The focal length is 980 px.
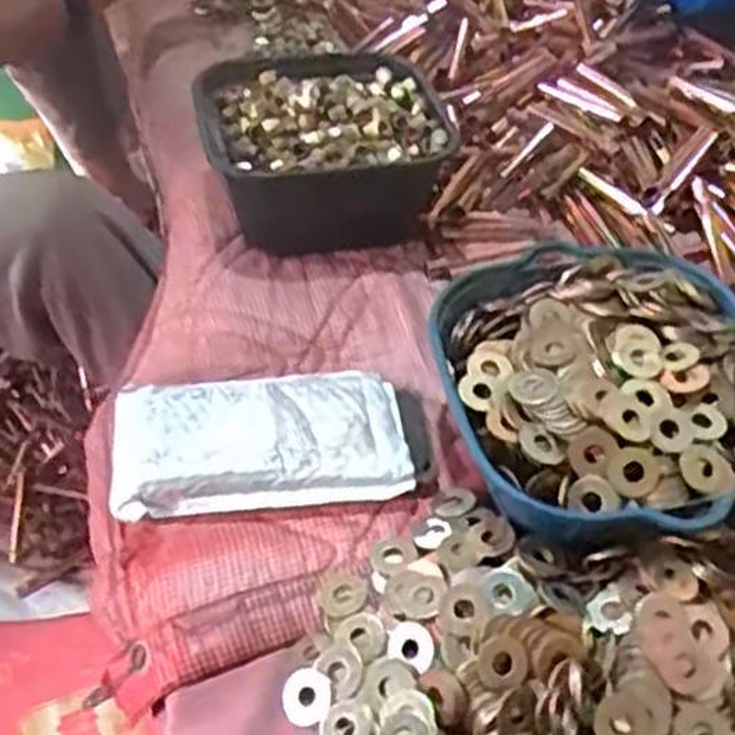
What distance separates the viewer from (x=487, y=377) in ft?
1.735

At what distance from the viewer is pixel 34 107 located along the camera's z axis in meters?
1.231

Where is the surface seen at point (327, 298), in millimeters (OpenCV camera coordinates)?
(-26, -46, 649)

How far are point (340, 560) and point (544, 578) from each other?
4.27 inches

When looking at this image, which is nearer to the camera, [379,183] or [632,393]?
[632,393]

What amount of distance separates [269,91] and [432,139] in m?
0.131

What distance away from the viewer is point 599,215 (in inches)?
28.86

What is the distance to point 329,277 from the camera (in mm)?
666

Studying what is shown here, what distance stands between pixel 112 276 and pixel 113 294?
16mm

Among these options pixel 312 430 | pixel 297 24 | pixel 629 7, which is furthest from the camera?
pixel 297 24

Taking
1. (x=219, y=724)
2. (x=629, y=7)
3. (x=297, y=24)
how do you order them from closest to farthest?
(x=219, y=724) < (x=629, y=7) < (x=297, y=24)

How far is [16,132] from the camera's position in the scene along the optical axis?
4.344 ft

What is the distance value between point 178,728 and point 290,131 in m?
0.398

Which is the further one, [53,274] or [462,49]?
[462,49]

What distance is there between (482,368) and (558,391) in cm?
4.7

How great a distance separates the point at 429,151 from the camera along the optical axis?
26.57 inches

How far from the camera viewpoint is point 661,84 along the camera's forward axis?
0.747 metres

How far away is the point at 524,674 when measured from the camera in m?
0.459

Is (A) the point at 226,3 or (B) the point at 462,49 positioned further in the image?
(A) the point at 226,3

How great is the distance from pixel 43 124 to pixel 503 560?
103.4cm

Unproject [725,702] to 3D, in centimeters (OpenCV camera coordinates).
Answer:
(16.1, 15.1, 44.7)

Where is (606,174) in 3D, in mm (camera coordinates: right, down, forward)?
(179, -145, 735)

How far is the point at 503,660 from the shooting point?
1.509 ft
